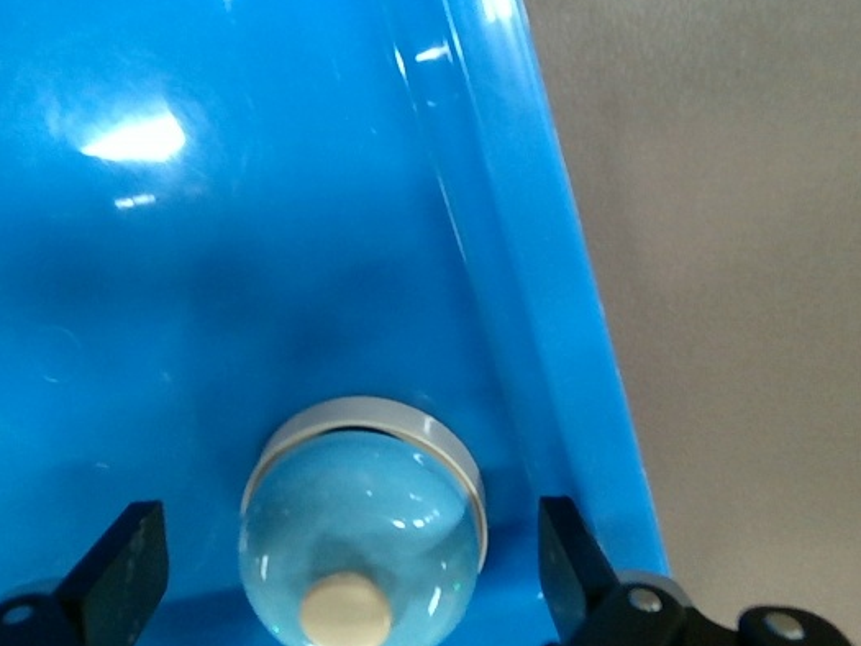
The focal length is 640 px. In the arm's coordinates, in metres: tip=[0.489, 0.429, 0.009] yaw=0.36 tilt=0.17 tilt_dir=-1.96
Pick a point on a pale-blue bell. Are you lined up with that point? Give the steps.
Pale-blue bell: pixel (361, 548)
Spot straight below the gripper: (352, 510)
Error right in the picture ≈ 0.007 m
Error up in the picture ≈ 0.010 m (measured parallel to the ground, though from here the point appears below the landing spot)
Picture right, in the arm's axes = (cos(yaw), sin(yaw)) = (cos(0.36), sin(0.36)) = (0.936, 0.352)
Picture up, in the arm's axes = (-sin(yaw), cos(yaw)) = (-0.352, 0.936)
Move = error right × picture right + error up × picture up = 0.007 × (0.936, 0.352) + 0.010 × (-0.352, 0.936) = (0.003, 0.012) m
New position = tip + move = (0.489, 0.429) + (0.003, 0.012) = (0.492, 0.441) m
Length of the move = √(0.003² + 0.012²) = 0.012 m
Lined up (within 0.02 m)? 0.012 < 0.02, so yes
